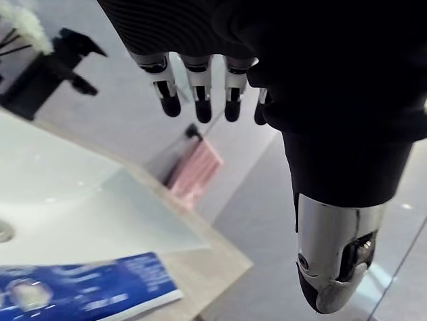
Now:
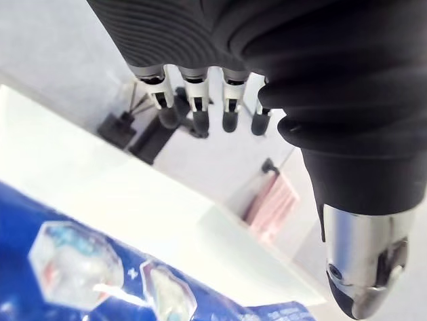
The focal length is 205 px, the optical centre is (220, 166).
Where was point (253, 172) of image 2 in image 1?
[177, 135]
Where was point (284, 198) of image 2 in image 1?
[208, 162]
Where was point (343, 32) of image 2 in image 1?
on the gripper
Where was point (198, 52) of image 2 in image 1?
on the gripper
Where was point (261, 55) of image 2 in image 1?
on the gripper
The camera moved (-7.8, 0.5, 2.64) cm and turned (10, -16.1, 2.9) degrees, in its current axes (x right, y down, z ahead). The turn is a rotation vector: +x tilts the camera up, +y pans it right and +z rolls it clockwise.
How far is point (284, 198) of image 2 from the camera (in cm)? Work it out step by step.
Match in image 1: (208, 162)
Lens distortion: small
Corrected for the turn = (208, 162) rotated by (-10, 16.1, -2.9) degrees = (267, 198)
Parallax in x = 267 - 284 = -17 px
Pixels from centre = 267 - 220 = 47 px
Depth = (focal length * move right - pixels from centre * move ahead) / parallax = (205 * (-7.8) - 47 * 2.64) / (-17) = (-1599 - 124.08) / (-17) = -1723.08 / (-17) = 101.4 cm
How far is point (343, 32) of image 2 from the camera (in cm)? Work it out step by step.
Match in image 1: it moves with the camera, so can't triangulate
Depth by eye ≈ 4.9 cm
